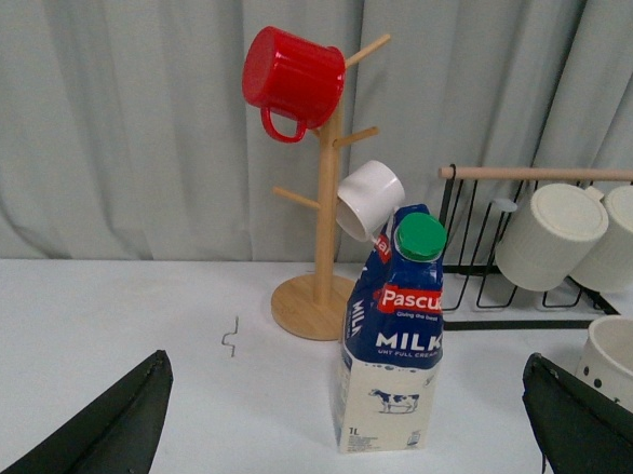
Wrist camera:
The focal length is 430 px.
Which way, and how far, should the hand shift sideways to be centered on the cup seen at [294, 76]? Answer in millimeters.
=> 13 mm left
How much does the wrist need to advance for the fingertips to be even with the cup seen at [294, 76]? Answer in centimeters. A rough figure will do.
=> about 31 cm
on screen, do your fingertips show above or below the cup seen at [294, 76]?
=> below
